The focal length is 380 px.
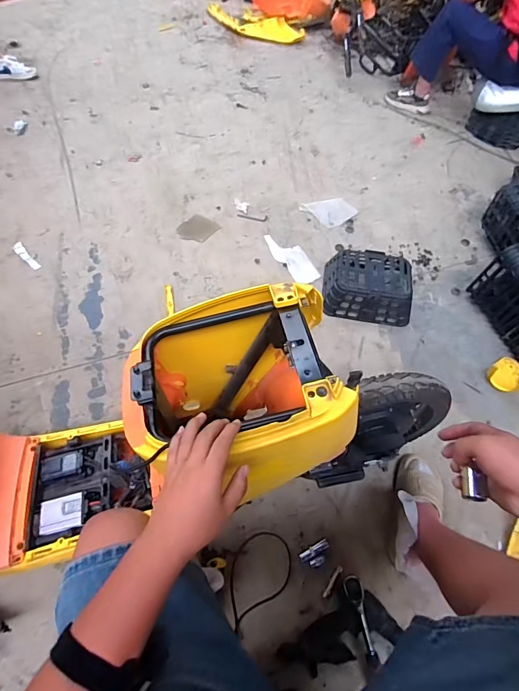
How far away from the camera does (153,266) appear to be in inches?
55.25

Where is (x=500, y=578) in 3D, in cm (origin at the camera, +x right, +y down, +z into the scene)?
(37.4, 36.2, 58.7)

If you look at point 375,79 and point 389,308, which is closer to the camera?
point 389,308

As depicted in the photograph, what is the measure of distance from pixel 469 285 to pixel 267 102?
153.8 centimetres

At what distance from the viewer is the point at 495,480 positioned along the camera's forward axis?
1.358 feet

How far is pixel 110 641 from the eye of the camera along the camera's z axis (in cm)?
33.5

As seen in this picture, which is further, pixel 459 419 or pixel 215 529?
pixel 459 419

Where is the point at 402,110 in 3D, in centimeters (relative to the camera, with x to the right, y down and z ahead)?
(81.1, -133.9, 215.2)

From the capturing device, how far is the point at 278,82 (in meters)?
2.25

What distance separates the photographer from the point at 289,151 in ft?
6.08

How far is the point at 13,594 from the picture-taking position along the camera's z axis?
2.731ft

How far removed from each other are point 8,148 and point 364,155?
66.08 inches

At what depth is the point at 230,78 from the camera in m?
2.24

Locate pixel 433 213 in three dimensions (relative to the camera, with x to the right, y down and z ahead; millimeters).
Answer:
(771, -584, 1677)

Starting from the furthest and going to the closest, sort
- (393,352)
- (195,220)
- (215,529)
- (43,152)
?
(43,152)
(195,220)
(393,352)
(215,529)

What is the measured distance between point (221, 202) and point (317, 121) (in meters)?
0.85

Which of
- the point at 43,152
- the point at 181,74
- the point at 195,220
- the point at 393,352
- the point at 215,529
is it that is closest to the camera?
the point at 215,529

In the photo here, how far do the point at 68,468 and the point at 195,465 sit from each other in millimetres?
586

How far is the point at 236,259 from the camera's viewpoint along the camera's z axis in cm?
144.3

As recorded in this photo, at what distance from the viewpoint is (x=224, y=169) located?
175.9 centimetres

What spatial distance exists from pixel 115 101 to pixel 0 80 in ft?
2.18

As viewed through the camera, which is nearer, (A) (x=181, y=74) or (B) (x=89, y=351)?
(B) (x=89, y=351)

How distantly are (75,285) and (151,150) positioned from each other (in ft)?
2.81
